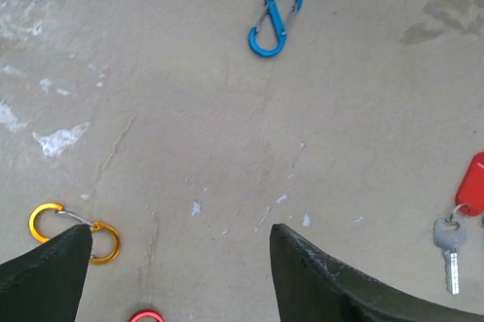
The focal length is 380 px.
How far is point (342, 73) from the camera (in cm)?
24.7
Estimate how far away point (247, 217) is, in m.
0.232
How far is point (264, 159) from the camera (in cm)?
23.5
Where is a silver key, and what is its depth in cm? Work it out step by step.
Location: (450, 232)
Opposite edges: (449, 218), (449, 292)
Size in pixels = 292 - 218 = 74 px
Physical size ≈ 5.1 cm
Distance = focal length × physical size / size in pixels = 380 × 5.1 / 74 = 26.2 cm
